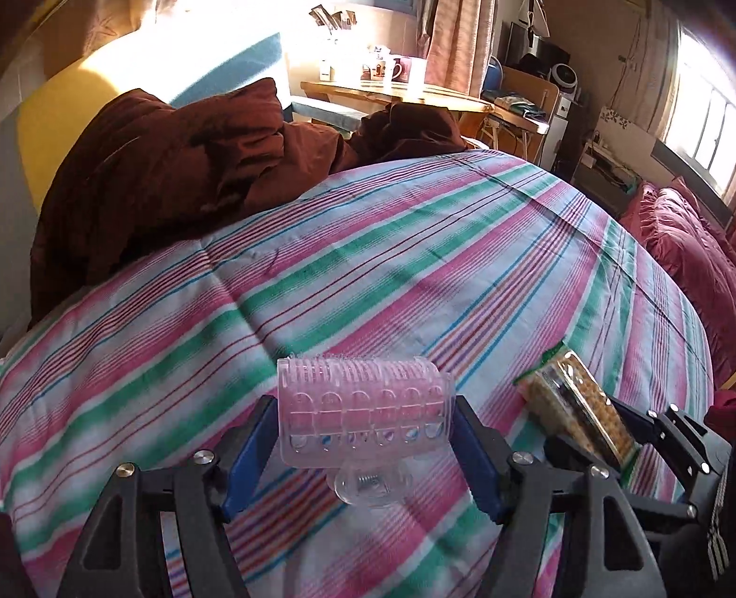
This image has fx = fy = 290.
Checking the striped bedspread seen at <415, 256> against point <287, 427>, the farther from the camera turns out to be the striped bedspread seen at <415, 256>.
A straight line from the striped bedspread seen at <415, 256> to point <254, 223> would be 14.2 cm long.
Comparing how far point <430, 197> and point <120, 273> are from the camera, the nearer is point <120, 273>.
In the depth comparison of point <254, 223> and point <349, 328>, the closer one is point <349, 328>.
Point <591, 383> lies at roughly 13.9 cm from the camera.
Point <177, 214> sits 18.8 cm from the camera.
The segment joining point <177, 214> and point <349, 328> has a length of 16.6 cm.
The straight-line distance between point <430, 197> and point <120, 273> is 31.4 cm.
